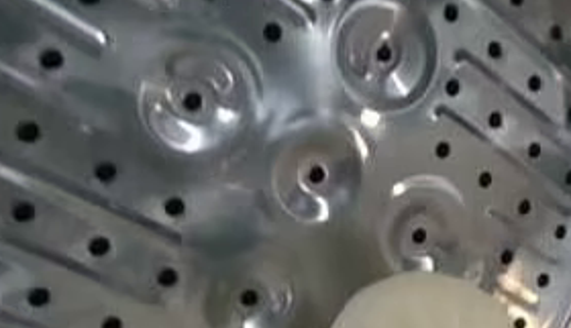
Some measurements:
In the real scene, the spot at pixel (514, 74) and the spot at pixel (429, 53) are separated by 4 cm, point to point.
Going straight from the spot at pixel (345, 78) to the spot at pixel (143, 1) covers 7 cm.
The spot at pixel (308, 43) lies at roughly 25 cm from the camera.
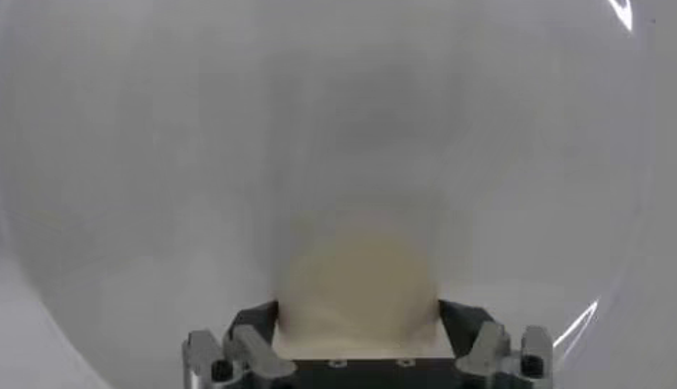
In the real scene, the plate @ (166, 150) and the spot at pixel (272, 106) are separated by 5 cm, point to point.
Going straight from the spot at pixel (212, 89) to the spot at pixel (16, 109) covers 8 cm.
The plate @ (166, 150) lies at roughly 21 cm from the camera.
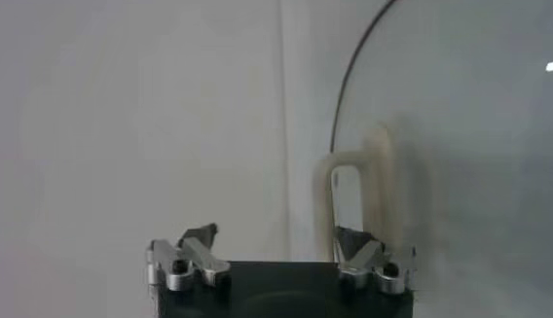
In the real scene, the handle @ (351, 201) and the spot at pixel (459, 205) are separated by 13 cm, point to point.
Going straight from the spot at pixel (489, 204) to the spot at pixel (168, 87) covers 47 cm.
The spot at pixel (459, 205) lies at roughly 18 cm from the camera.
